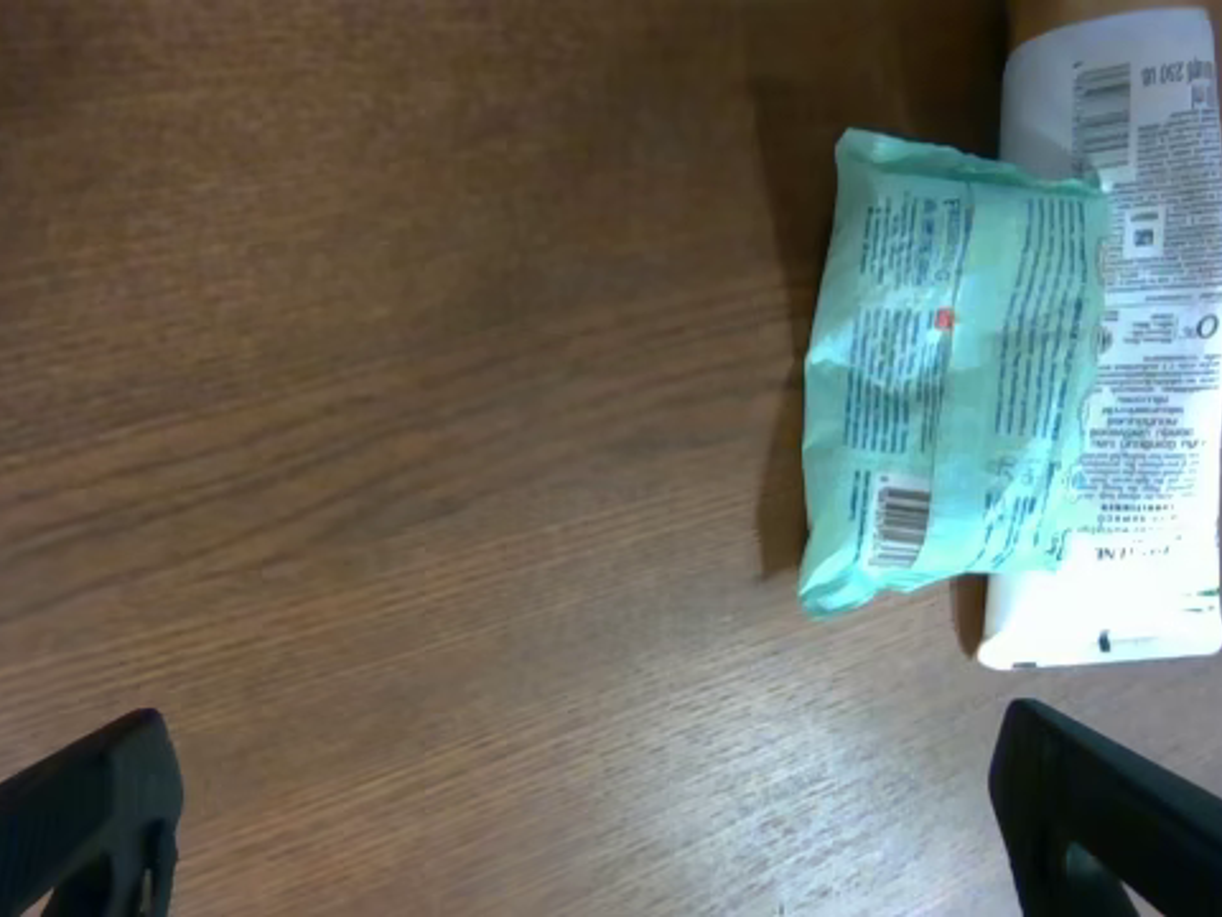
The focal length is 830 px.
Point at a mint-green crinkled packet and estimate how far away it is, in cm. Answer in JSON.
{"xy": [958, 317], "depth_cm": 21.1}
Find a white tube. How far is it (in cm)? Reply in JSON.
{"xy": [1111, 113], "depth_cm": 21.8}
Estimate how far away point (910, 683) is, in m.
0.26
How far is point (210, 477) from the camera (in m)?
0.17
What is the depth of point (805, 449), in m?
0.23
